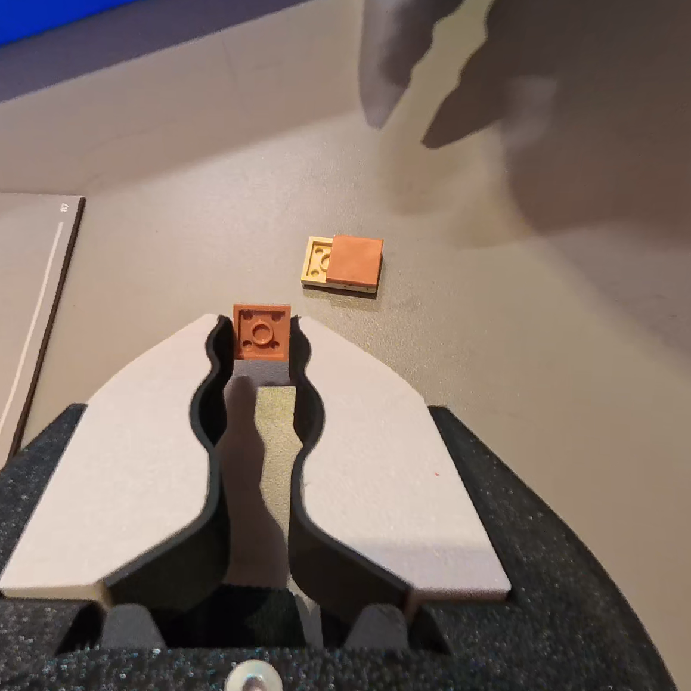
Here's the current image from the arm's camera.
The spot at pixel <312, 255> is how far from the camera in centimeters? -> 16.2cm
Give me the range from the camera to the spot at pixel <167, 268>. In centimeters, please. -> 16.2cm
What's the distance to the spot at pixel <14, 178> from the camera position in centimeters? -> 17.1cm
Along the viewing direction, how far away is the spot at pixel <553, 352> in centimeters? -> 15.7cm
